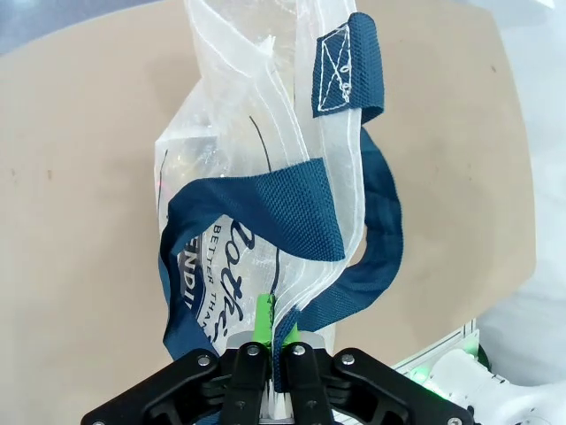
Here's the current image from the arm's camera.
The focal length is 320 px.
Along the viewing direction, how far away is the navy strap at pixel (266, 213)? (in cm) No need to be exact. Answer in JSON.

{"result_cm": 12}

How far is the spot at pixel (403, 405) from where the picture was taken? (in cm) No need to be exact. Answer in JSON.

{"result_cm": 8}

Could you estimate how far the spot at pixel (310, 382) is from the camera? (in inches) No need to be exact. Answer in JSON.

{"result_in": 3}

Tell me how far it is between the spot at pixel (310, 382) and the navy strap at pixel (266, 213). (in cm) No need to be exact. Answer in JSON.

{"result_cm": 6}

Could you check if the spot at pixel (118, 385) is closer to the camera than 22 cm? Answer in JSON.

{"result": false}

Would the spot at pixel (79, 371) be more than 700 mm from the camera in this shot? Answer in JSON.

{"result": false}

